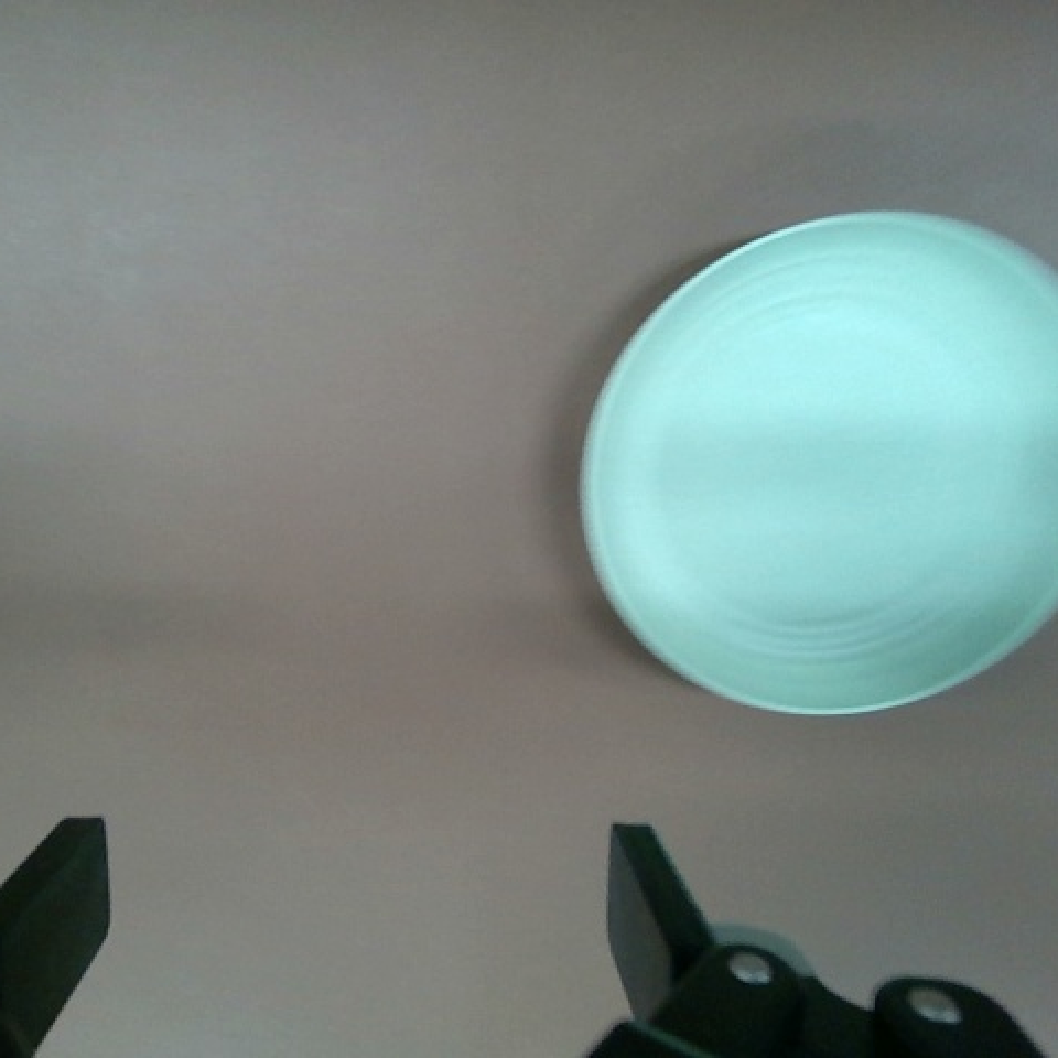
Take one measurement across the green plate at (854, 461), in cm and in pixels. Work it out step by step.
Actual size ~ 22.5 cm
Opposite edges: (850, 214), (850, 713)
Size in the image = 713 - 214 = 499 px
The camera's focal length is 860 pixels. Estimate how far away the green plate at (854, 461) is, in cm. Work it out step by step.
Distance = focal length * actual size / size in the image = 860 * 22.5 / 499 = 38.8 cm
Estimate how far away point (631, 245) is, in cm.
38.5
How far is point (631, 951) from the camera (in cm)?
13.1
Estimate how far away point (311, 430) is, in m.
0.420
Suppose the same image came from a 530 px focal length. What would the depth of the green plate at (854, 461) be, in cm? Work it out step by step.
Distance = focal length * actual size / size in the image = 530 * 22.5 / 499 = 23.9 cm
